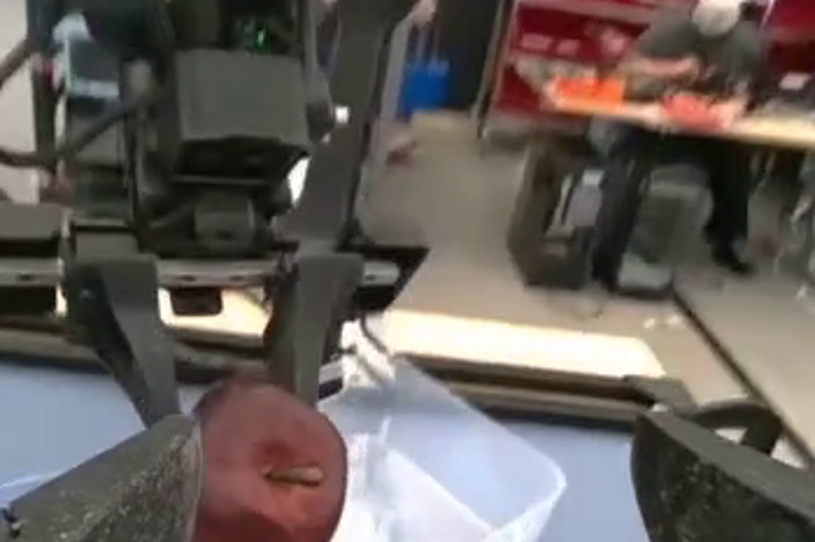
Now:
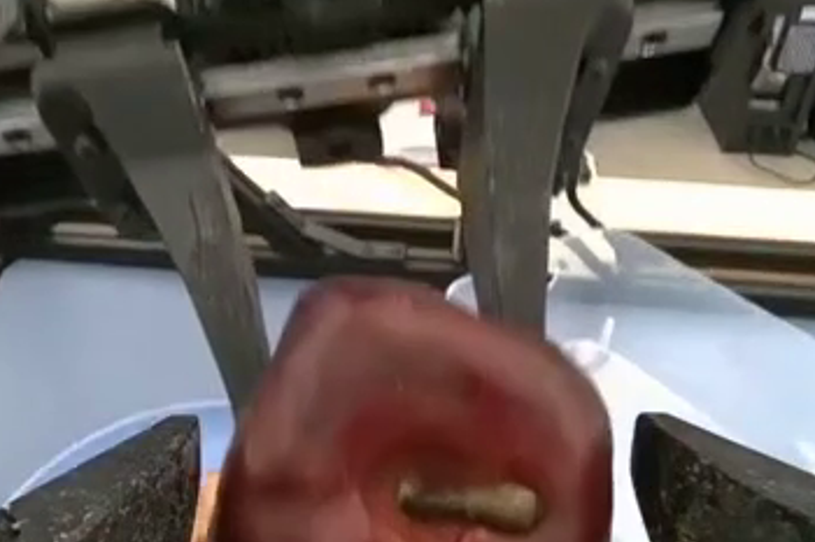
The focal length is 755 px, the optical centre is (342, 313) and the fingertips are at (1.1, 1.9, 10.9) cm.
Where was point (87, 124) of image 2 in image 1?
[93, 284]
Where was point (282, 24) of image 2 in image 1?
[193, 246]
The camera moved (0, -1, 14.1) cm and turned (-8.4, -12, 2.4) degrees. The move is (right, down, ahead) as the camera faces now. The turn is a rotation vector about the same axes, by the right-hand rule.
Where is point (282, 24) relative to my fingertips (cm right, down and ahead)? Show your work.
In image 1: (193, 246)
Lens distortion: small
Corrected for the turn = (193, 246) rotated by (8.4, 12, -2.4) degrees = (347, 137)
Parallax in y = 137 - 24 = 113 px
Pixels from centre = 137 - 313 = -176 px
Depth = (focal length · move down - pixels from centre · move ahead) / parallax = (755 · (-1) - (-176) · 14.1) / 113 = (-755 - (-2481.6)) / 113 = 1726.6 / 113 = 15.3 cm
Right of the camera = (x - centre x) · depth / focal length = (282 - 342) · 15.3 / 755 = -1.2 cm
Down from the camera = (y - centre y) · depth / focal length = (24 - 313) · 15.3 / 755 = -5.9 cm
Offset = (right, down, depth) - fingertips = (-1.2, -5.9, 15.3) - (1.1, 1.9, 10.9) = (-2.3, -7.8, 4.4) cm
Between the fingers? no
